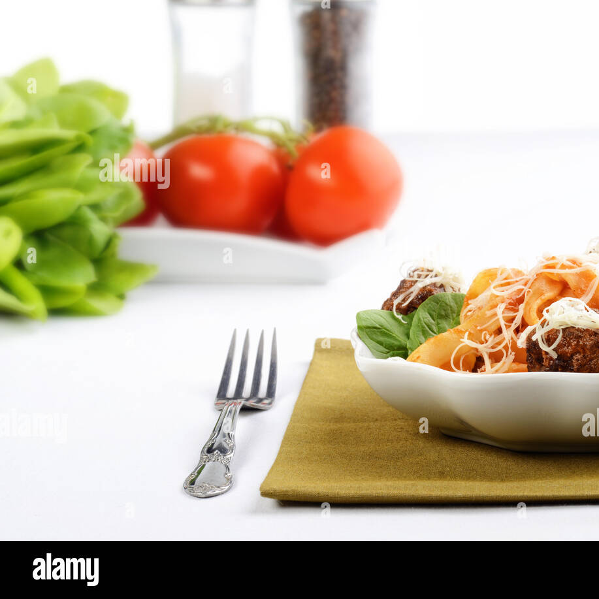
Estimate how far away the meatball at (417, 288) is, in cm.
85.1
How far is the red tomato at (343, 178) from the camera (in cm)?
107.4
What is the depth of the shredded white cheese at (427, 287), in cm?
85.7
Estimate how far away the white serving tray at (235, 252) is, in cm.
104.5
